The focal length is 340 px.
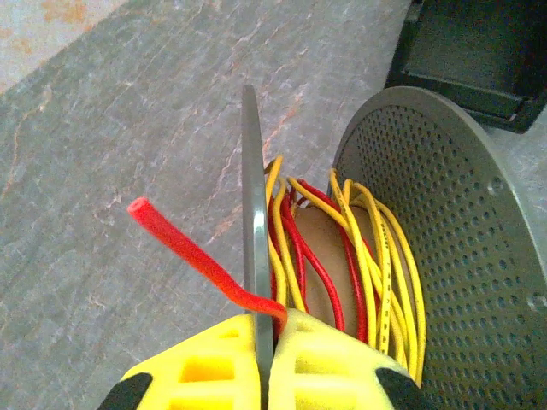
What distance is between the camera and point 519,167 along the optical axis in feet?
0.967

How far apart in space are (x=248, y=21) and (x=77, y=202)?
0.279 meters

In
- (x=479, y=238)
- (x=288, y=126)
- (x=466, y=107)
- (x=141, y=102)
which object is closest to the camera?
(x=479, y=238)

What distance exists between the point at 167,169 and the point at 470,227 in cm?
31.4

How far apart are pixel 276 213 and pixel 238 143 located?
24.2 cm

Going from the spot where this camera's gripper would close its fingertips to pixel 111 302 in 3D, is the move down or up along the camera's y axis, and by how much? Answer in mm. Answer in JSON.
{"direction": "down", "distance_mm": 65}

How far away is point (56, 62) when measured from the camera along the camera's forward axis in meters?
0.416

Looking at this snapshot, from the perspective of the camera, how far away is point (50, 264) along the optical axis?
36.5 centimetres

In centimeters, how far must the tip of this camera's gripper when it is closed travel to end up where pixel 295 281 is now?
1.7

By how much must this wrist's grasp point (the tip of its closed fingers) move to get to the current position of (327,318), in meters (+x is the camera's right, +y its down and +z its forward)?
(0.018, 0.003, 0.018)

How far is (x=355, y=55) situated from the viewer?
1.124 feet

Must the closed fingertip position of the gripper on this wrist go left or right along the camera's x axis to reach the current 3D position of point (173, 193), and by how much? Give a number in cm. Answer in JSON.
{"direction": "left", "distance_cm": 10.1}

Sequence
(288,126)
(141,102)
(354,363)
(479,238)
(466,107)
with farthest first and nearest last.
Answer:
(141,102) > (288,126) > (466,107) > (479,238) > (354,363)

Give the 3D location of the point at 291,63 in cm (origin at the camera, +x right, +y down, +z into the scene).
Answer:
(2.4, -15.0, 35.4)

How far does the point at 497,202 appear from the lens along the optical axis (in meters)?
0.089

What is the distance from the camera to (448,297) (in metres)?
0.109

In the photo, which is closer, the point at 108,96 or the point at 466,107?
the point at 466,107

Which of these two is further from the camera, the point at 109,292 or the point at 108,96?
the point at 108,96

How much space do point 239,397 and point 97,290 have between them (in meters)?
0.347

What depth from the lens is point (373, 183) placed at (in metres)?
0.156

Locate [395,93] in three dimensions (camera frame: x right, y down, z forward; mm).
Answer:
(53, -47, 140)

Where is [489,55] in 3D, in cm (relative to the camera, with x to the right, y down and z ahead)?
(20.8, -14.2, 31.4)

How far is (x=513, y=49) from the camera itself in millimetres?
311

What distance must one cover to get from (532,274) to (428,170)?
4.8 cm

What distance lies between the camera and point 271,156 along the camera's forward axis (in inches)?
13.38

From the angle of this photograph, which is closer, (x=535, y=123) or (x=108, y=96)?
(x=535, y=123)

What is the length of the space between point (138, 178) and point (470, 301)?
33.8 centimetres
